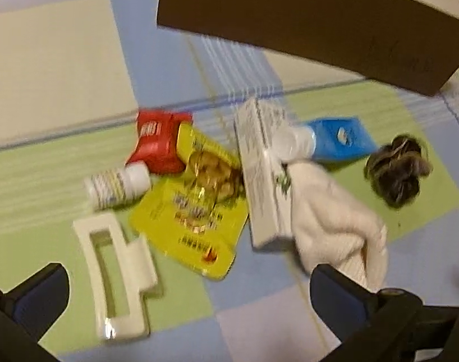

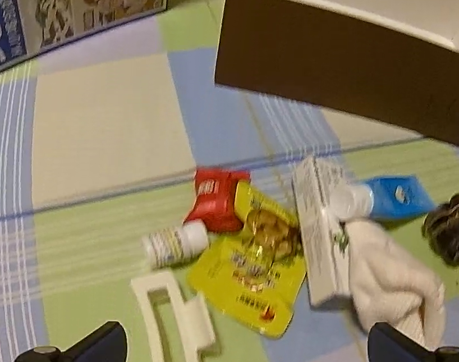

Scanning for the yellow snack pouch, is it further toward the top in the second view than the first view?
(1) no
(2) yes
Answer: (1) no
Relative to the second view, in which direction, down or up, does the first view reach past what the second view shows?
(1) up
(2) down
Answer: (2) down
